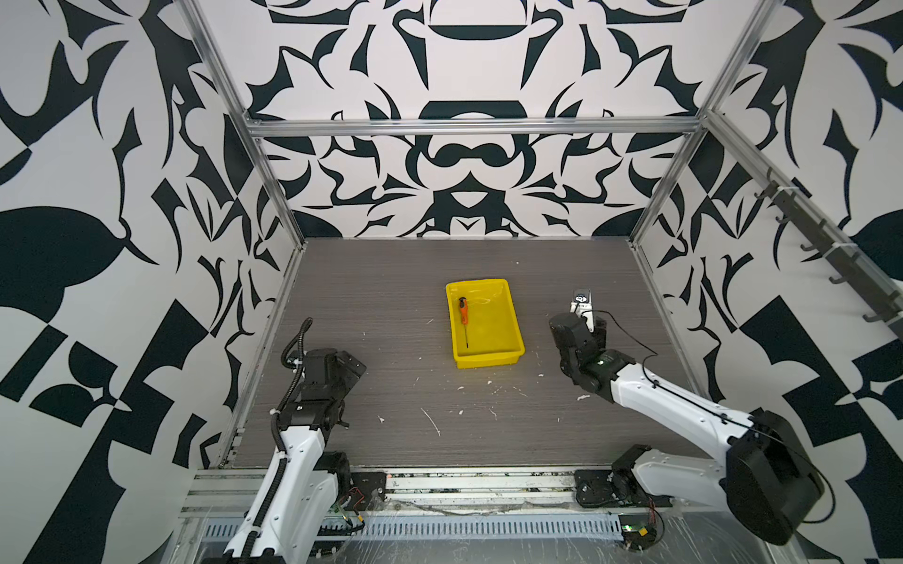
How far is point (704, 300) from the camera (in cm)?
94.8
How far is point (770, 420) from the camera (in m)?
0.444
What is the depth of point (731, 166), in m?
0.857
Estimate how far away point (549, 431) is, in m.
0.838
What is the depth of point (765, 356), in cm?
76.0
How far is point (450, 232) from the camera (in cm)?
126.7
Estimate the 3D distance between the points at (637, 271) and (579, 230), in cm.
23.5
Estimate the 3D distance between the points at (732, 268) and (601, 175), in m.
0.431
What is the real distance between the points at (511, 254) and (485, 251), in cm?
10.2
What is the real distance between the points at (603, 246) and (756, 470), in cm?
91.6
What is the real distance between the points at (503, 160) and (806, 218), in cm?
68.4
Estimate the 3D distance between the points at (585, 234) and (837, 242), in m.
0.711
